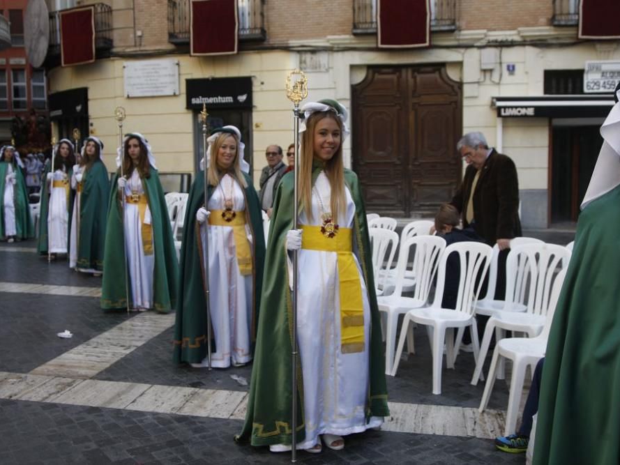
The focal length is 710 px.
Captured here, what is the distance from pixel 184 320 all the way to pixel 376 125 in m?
11.9

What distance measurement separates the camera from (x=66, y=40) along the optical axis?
1896 centimetres

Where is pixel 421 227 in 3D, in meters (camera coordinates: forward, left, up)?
(7.50, -1.17, 0.05)

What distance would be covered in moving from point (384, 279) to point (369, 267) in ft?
7.86

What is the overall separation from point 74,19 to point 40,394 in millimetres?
15876

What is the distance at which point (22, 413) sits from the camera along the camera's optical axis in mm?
4678

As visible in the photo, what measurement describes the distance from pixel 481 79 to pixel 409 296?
34.3 feet

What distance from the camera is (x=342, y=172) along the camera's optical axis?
415 centimetres

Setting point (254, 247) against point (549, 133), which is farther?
point (549, 133)

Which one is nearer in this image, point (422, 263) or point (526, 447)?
point (526, 447)

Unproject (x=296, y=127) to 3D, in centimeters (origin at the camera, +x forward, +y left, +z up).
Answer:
(383, 8, 57)

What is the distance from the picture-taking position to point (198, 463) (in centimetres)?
387

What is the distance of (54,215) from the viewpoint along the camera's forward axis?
39.4 ft

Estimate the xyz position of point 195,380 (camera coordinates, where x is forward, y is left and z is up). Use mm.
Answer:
(5437, 875, -1137)

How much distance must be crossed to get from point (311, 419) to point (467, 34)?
1392cm

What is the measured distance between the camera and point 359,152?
56.5ft

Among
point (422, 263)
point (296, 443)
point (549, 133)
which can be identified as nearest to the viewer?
point (296, 443)

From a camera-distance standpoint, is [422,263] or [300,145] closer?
[300,145]

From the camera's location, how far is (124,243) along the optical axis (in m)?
7.97

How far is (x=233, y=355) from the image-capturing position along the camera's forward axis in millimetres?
5920

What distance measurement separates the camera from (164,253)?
795cm

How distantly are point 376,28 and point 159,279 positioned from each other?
1059 centimetres

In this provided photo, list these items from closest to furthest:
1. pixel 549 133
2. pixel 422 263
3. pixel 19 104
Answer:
pixel 422 263 → pixel 549 133 → pixel 19 104
